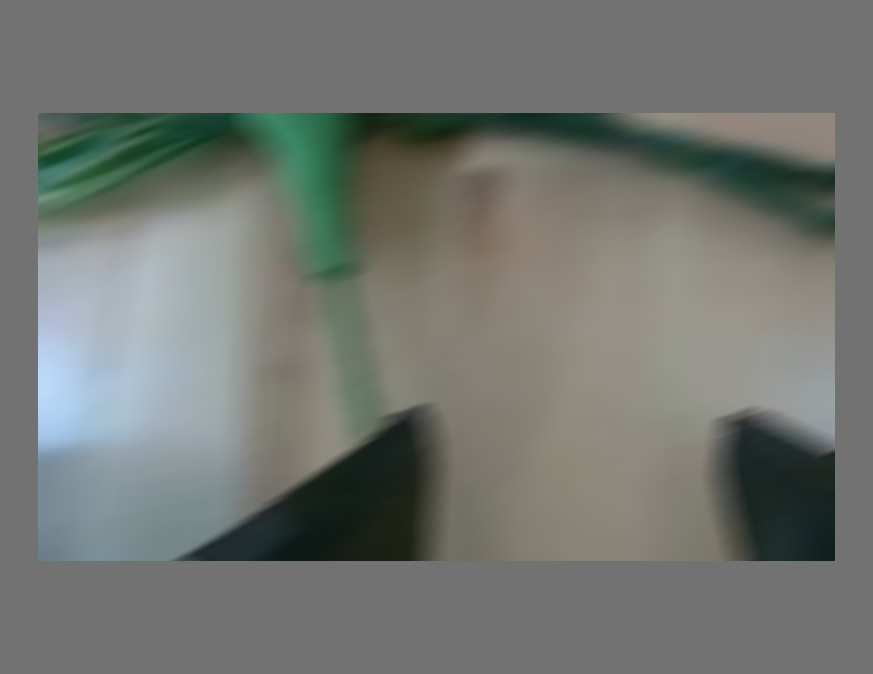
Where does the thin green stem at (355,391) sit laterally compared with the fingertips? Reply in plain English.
4.6 cm to the left, roughly.
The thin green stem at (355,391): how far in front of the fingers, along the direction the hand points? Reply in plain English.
Roughly 4.6 cm.
